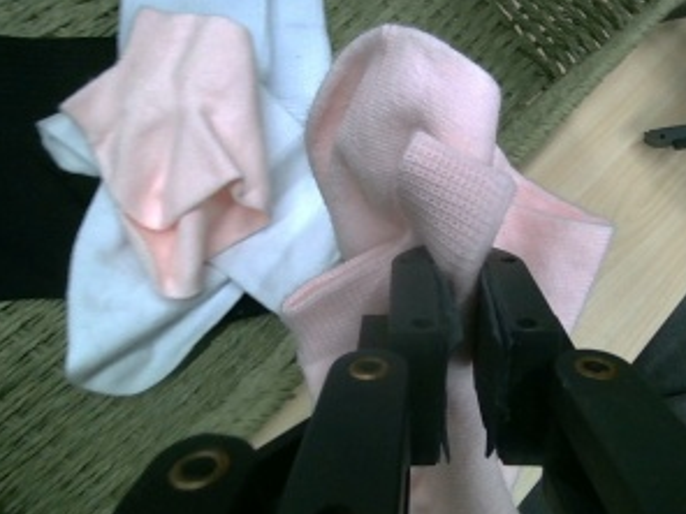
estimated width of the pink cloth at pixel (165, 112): 0.072 metres
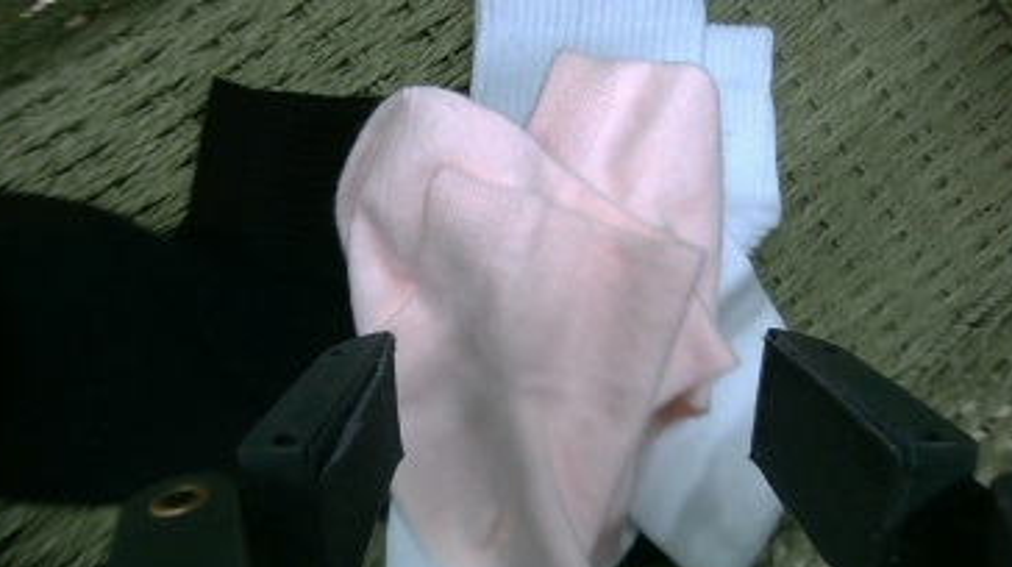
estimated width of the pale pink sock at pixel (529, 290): 0.075 metres
